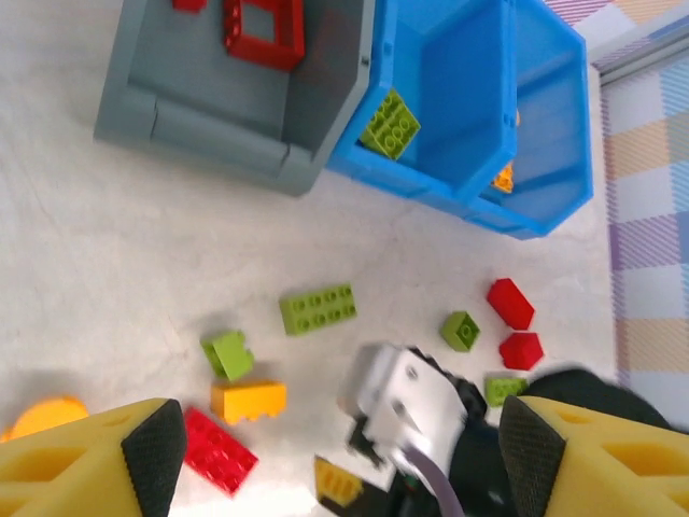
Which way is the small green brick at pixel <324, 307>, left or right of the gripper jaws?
left
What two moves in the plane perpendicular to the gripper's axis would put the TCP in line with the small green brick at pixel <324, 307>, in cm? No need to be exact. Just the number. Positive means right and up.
(-1, -12)
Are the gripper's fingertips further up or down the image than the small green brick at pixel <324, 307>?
down
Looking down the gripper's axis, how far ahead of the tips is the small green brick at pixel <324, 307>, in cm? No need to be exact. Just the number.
24
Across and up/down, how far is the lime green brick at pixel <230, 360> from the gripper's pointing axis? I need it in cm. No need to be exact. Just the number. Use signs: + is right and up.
(-8, -12)
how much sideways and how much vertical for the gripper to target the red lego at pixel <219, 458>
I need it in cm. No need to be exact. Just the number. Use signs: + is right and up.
(-8, -18)
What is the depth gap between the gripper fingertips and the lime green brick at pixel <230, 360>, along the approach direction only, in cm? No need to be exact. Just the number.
17
